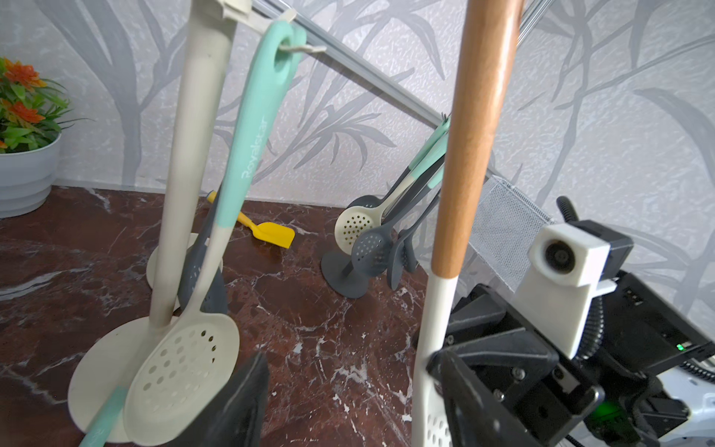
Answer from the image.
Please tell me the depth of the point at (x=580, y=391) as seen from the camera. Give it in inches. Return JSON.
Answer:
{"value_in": 6}
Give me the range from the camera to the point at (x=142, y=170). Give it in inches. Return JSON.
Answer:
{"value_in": 20}
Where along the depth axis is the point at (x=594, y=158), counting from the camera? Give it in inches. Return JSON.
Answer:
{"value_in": 25}
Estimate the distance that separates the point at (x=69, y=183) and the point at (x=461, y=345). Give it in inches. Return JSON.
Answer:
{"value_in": 25}
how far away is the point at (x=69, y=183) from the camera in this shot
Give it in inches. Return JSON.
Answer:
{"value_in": 17}
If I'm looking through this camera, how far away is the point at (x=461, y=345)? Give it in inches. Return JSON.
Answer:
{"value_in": 6}
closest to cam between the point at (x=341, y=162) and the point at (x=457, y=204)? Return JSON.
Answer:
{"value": "point at (x=457, y=204)"}
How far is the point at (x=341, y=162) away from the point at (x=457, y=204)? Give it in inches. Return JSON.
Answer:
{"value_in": 27}
